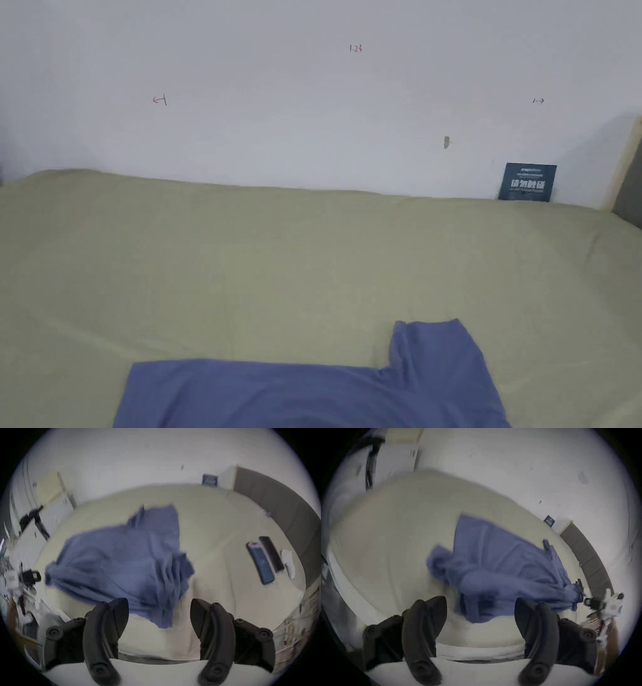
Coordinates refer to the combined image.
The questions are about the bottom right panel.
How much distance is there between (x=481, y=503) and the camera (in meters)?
0.421

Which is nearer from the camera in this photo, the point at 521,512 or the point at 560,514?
the point at 521,512

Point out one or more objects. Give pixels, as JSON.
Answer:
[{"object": "shirt", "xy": [503, 566]}]

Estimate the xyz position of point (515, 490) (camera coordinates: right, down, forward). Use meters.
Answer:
(0.389, -0.763, 0.861)

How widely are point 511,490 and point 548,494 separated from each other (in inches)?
19.32

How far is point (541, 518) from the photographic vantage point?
1.067m

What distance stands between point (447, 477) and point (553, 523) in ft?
4.727

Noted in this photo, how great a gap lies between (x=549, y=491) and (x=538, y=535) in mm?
844

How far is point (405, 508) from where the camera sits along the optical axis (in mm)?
216

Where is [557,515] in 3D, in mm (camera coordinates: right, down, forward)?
(1072, -587, 977)

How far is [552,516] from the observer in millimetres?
1006

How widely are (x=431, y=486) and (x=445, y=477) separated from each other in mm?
394

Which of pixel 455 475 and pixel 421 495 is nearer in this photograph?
pixel 421 495

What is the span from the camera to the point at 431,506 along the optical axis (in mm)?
264

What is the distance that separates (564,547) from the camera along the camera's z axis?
0.770m

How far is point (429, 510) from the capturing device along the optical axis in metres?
0.249

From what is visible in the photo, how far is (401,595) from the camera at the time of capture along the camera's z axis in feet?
0.383

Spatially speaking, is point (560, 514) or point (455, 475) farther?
point (560, 514)
